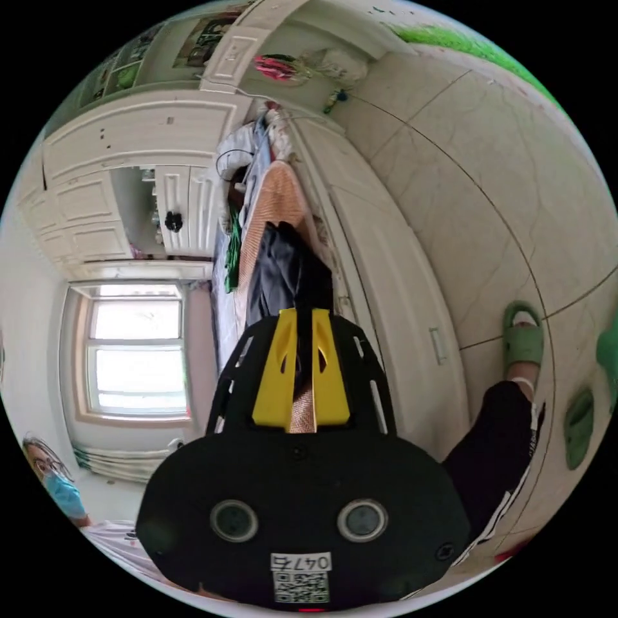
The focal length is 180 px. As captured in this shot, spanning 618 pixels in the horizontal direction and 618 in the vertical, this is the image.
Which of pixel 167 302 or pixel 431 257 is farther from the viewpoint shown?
pixel 167 302

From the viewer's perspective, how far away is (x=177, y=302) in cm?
307.8

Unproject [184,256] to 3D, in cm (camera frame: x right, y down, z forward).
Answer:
(-187.2, -89.6, 224.0)

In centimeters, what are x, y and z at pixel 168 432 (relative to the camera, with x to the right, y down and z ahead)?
(-229.5, 183.5, 205.2)

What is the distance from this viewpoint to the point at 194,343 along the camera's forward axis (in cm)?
274.5

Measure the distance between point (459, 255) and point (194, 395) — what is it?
3508 millimetres

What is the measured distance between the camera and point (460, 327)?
64.8 cm

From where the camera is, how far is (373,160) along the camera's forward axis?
38.79 inches

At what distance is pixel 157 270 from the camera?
2.173 m

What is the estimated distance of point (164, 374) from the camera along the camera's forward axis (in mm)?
2566

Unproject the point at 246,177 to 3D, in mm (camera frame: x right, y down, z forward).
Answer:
(-422, -907, 946)

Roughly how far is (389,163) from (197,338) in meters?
3.399

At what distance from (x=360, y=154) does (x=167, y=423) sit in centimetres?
412.0

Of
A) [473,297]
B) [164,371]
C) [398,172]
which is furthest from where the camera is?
[164,371]

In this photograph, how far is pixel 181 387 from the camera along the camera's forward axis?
2649 mm

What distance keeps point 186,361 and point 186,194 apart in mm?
2462

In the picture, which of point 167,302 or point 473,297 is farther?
point 167,302

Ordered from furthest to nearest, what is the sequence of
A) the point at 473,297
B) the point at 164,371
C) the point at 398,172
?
the point at 164,371 > the point at 398,172 > the point at 473,297

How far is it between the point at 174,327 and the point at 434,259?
3.877m

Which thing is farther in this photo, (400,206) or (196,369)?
(196,369)

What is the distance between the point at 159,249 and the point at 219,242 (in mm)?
1028

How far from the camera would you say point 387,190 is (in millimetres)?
931

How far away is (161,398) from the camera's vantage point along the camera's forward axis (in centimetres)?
239.7
